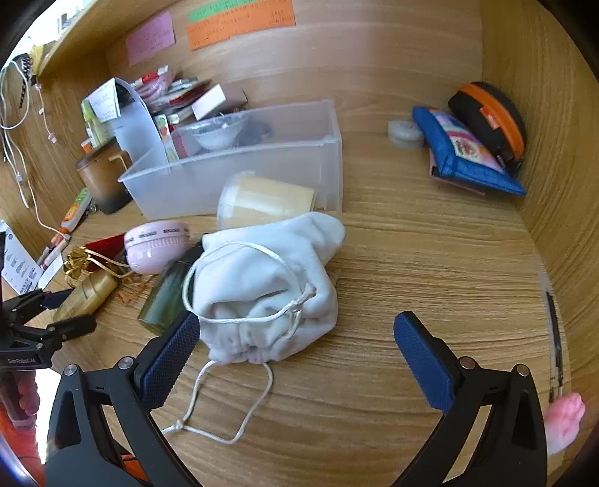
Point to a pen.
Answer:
(553, 336)

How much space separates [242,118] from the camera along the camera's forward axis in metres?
0.30

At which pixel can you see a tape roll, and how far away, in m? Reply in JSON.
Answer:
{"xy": [404, 133], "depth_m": 0.300}

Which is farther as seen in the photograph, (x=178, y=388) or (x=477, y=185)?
(x=477, y=185)

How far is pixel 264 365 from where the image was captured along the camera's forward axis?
13.4cm

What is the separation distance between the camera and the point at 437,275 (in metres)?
0.16

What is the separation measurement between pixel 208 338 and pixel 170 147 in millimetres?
319

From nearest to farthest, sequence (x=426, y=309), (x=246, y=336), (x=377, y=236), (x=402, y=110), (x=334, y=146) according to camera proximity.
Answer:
(x=246, y=336) < (x=426, y=309) < (x=334, y=146) < (x=377, y=236) < (x=402, y=110)

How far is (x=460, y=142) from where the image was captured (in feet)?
0.63

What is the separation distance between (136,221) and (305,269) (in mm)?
280

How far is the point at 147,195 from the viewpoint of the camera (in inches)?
9.04

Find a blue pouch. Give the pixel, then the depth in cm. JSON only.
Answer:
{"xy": [464, 157], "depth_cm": 18.4}

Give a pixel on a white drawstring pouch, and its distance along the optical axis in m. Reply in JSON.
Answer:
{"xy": [262, 284], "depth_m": 0.116}

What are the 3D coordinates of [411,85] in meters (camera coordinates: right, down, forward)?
(0.192, -0.271, 0.277)

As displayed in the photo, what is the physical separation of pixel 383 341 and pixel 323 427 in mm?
67

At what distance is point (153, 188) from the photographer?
22.1 cm

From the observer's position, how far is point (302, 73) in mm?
311

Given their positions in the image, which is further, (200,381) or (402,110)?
(402,110)

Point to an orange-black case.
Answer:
[490, 120]

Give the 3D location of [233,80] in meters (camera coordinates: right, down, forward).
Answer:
(-0.118, -0.314, 0.337)

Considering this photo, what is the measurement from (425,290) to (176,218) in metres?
0.28

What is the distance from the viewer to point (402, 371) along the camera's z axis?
0.12 meters
